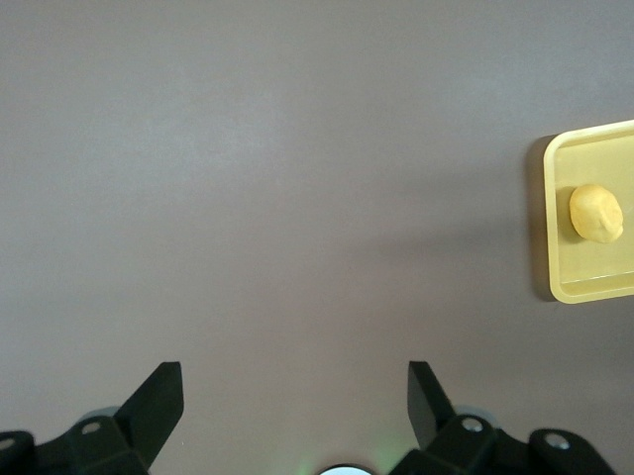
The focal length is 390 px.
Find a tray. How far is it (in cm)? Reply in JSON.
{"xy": [588, 271], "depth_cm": 60.0}
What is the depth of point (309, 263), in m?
0.619
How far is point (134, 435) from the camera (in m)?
0.115
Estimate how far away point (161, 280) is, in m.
0.636
